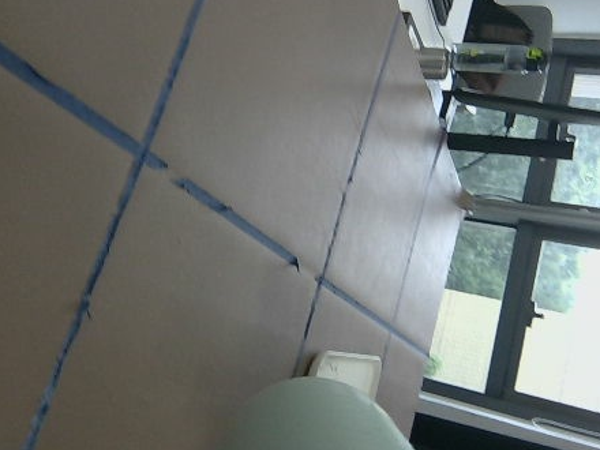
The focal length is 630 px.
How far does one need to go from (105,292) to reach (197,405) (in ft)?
0.589

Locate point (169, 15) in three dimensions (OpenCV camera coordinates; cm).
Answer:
(-9.0, -14.5, 43.1)

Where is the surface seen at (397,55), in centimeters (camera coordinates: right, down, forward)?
(14.1, -24.5, 91.0)

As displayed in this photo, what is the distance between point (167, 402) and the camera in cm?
51.2

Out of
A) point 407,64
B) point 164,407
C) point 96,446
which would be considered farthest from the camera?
point 407,64

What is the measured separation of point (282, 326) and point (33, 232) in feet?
1.245

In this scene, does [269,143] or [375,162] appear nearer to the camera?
[269,143]

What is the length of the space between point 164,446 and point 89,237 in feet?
0.696

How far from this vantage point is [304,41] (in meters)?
0.628

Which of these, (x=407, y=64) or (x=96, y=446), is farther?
(x=407, y=64)

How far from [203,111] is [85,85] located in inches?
5.09

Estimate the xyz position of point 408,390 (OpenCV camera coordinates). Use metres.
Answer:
(0.225, 0.344, 1.346)

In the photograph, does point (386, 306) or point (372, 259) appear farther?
point (386, 306)

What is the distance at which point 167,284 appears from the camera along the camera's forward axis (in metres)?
0.484

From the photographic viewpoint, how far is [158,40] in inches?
16.75

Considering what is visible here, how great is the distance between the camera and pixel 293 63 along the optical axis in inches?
24.17

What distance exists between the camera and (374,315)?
102.0cm

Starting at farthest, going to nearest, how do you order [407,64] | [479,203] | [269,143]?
[479,203] → [407,64] → [269,143]

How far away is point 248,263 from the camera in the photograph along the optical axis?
1.973ft

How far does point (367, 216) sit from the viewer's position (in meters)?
0.900

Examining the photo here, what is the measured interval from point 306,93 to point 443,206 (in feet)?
2.555

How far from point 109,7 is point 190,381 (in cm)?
31.0

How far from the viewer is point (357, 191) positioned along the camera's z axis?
0.846 m
